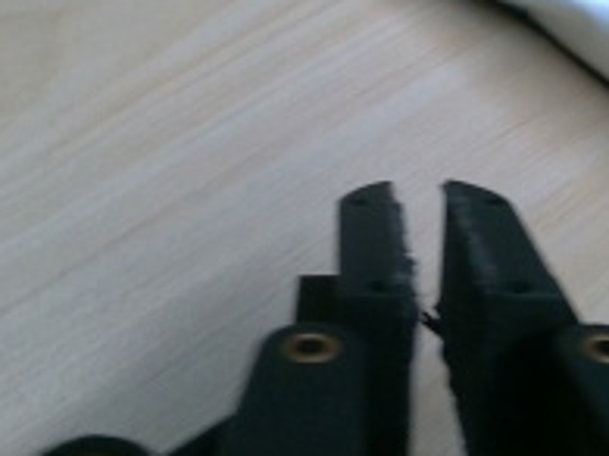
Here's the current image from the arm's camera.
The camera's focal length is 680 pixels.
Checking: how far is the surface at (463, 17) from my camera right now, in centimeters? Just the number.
18
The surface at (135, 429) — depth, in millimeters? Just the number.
129
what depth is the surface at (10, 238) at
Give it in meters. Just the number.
0.14
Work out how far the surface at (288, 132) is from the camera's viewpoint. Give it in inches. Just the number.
6
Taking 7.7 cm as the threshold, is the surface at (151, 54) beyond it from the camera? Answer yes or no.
yes
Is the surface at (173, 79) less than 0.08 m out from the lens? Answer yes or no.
no
